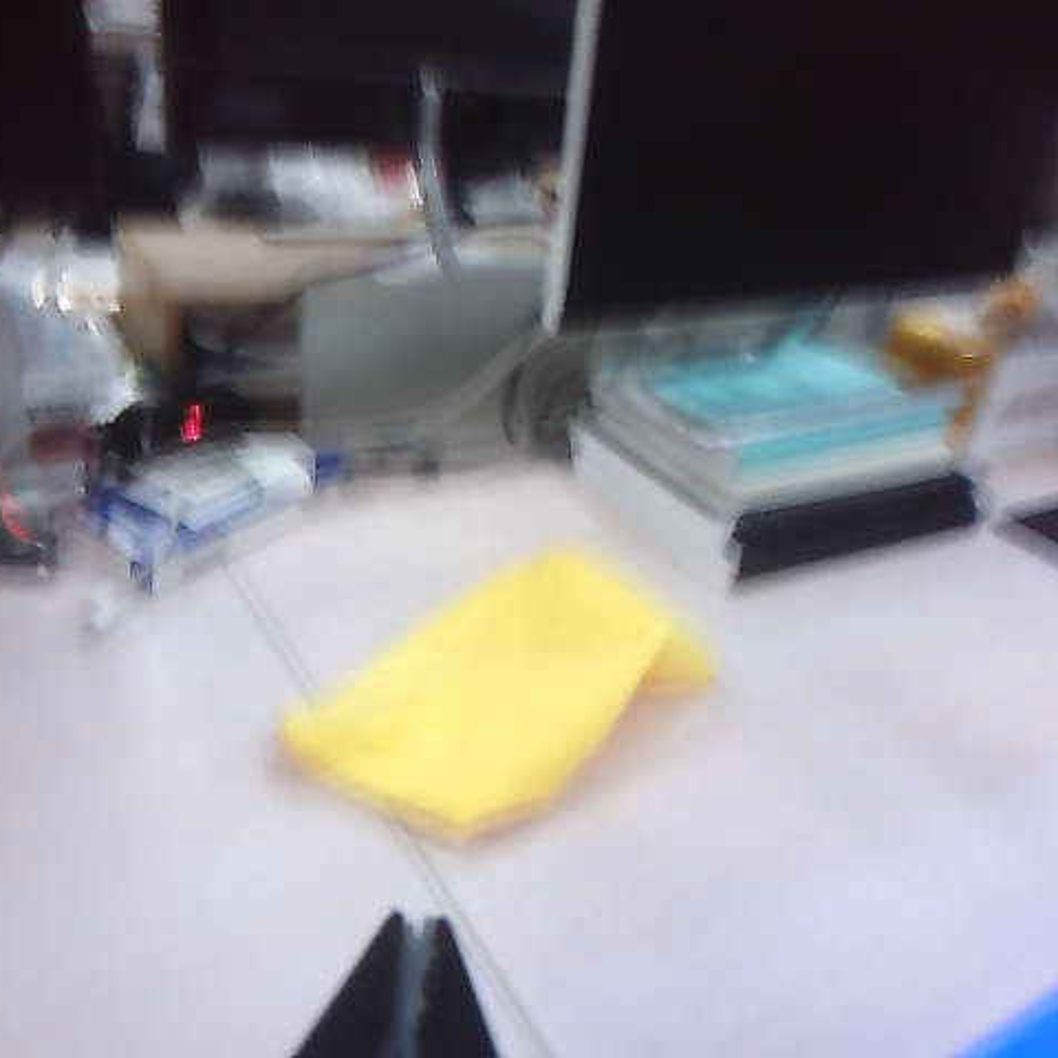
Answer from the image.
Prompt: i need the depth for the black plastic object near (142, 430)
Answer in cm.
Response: 74

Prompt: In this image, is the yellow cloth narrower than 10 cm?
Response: nope

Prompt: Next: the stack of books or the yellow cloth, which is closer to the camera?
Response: yellow cloth

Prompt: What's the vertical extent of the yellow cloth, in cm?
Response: 6

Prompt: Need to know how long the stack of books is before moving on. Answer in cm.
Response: 31

